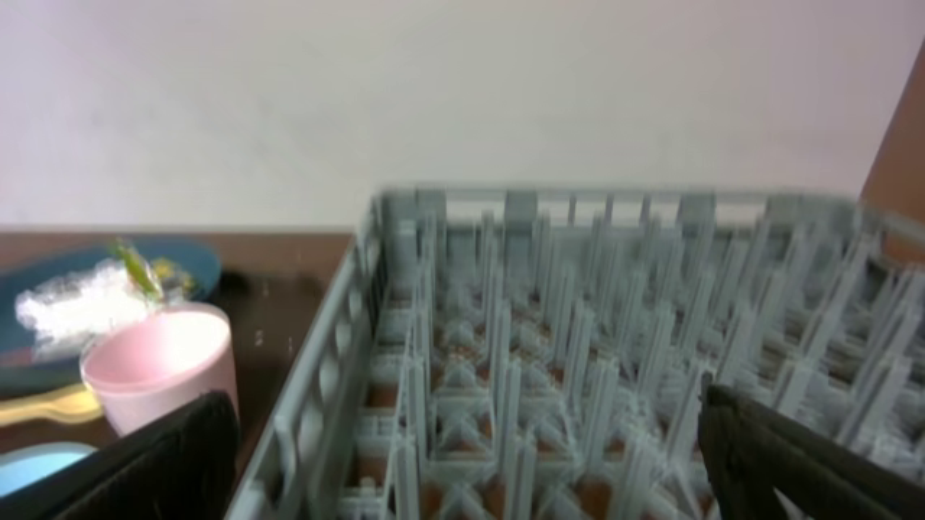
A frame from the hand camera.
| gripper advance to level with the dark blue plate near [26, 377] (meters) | 0.178 |
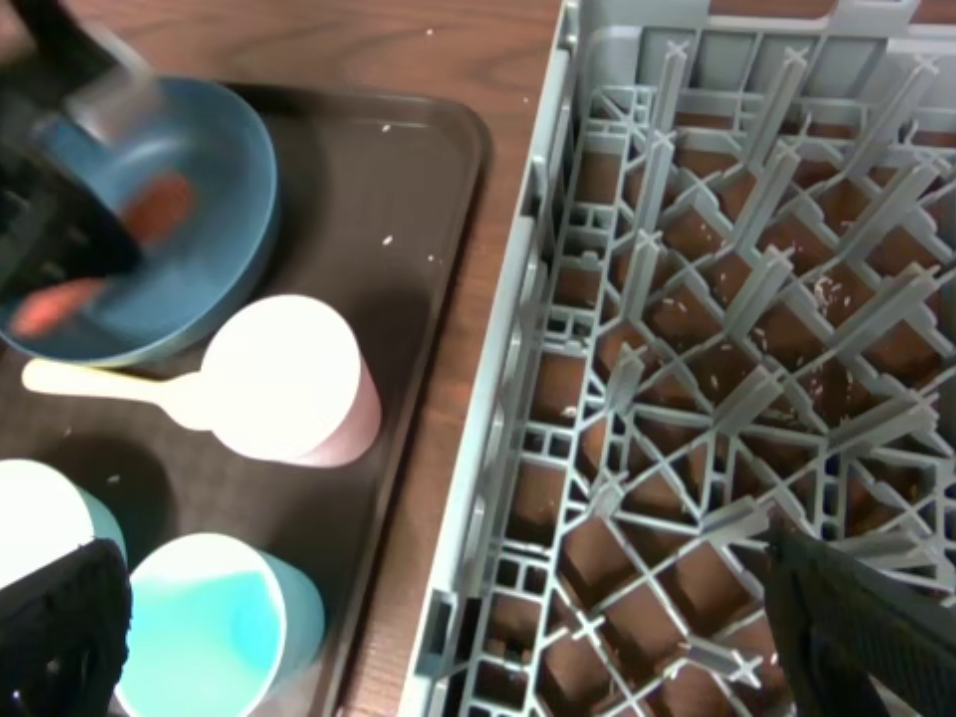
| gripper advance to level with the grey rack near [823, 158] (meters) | 0.305 |
